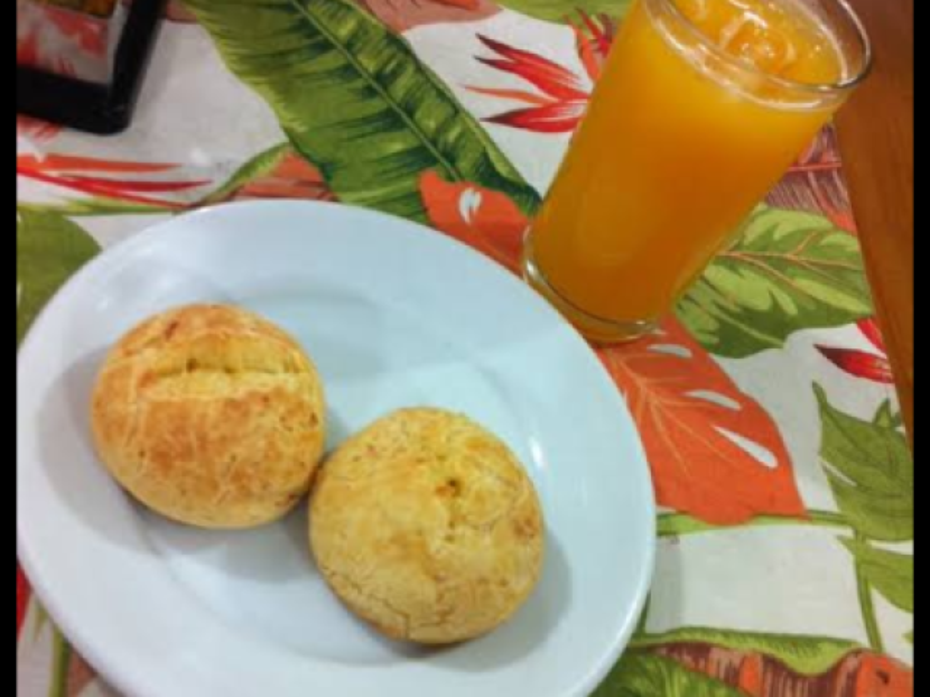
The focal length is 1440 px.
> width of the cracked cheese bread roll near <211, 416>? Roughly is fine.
about 3 inches
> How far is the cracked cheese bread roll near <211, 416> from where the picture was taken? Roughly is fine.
about 17 inches
